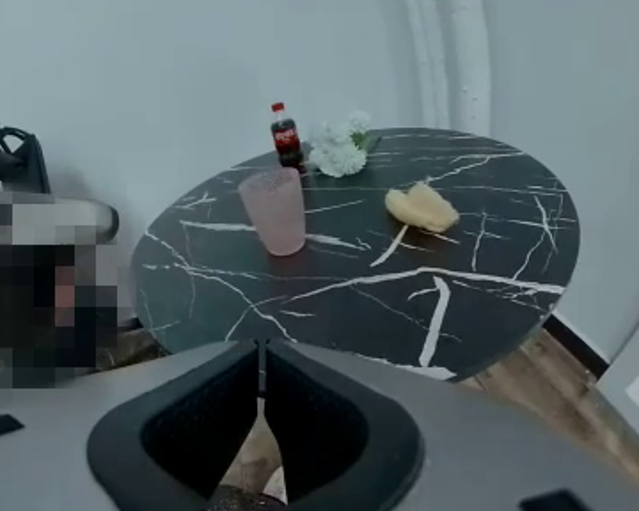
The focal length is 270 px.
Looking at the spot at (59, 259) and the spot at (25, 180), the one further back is the spot at (25, 180).
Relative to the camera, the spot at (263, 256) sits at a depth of 14 inches.
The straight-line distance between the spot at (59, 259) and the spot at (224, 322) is 7 inches.
